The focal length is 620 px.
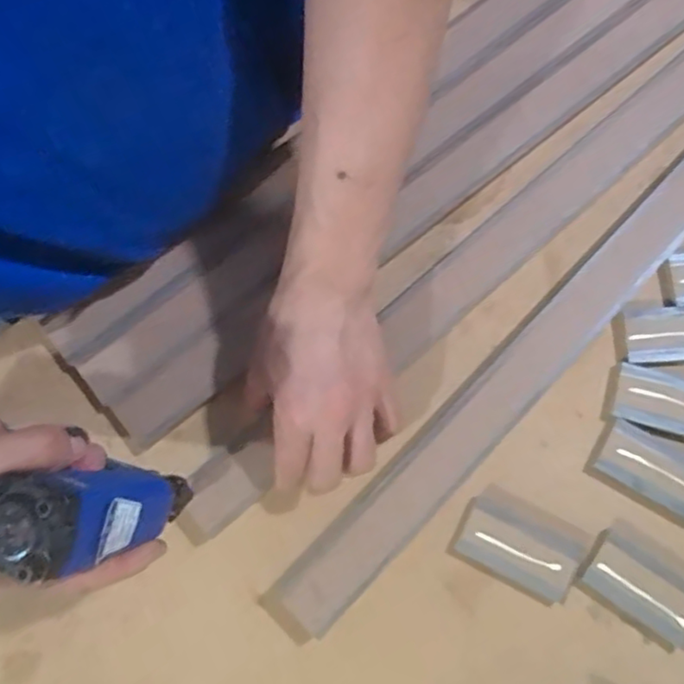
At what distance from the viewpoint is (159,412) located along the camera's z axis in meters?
0.433

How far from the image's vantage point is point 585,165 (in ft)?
1.497

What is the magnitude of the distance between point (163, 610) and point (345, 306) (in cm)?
24.1

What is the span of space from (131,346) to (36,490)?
0.606 ft

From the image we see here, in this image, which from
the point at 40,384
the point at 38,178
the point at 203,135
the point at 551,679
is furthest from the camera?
the point at 40,384

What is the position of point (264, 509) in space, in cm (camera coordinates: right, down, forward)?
(-5.2, 11.5, 42.6)

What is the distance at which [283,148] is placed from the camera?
1.526 feet

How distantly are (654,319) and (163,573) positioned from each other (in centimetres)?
38.9

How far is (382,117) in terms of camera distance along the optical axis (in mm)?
317

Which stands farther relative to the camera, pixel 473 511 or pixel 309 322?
pixel 473 511

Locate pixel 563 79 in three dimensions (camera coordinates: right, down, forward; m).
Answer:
(0.174, -0.205, 0.473)

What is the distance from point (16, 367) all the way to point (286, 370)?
22.0cm

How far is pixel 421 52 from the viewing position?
0.306 metres

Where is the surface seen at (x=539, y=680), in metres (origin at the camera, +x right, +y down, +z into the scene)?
(0.131, 0.225, 0.398)

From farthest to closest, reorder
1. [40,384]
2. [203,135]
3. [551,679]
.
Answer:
[40,384] → [551,679] → [203,135]

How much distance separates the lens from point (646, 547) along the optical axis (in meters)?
0.407

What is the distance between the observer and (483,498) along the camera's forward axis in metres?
0.422

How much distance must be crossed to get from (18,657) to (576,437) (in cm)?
40.7

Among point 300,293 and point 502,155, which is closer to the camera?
point 300,293

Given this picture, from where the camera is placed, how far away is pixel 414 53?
30.5 cm

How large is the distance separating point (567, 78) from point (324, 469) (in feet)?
1.167

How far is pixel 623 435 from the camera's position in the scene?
41.9cm
